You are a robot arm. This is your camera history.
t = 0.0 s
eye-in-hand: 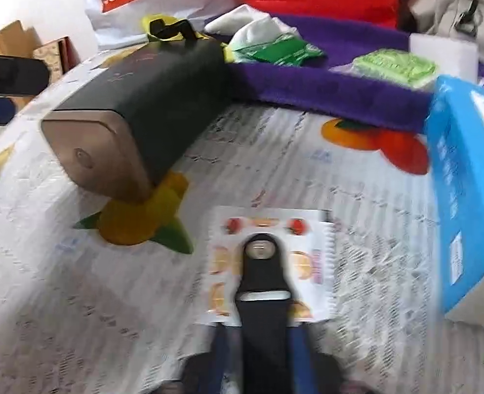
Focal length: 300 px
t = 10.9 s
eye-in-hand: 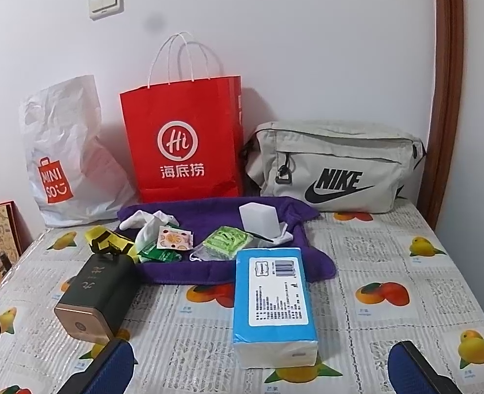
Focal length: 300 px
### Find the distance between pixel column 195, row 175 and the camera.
approx. 627 millimetres

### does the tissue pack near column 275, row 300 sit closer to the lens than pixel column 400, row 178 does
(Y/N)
Y

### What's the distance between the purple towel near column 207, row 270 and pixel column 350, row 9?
approx. 639 millimetres

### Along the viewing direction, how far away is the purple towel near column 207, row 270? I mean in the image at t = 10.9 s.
approx. 427 millimetres

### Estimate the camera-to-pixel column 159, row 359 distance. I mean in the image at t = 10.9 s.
approx. 318 millimetres

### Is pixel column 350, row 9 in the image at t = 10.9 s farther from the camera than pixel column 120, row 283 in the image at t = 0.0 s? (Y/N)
Y

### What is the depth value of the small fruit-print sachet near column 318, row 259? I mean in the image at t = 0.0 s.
approx. 142 millimetres

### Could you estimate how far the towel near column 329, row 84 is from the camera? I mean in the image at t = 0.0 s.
approx. 208 millimetres

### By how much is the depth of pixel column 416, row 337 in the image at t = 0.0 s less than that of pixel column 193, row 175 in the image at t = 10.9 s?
519 millimetres

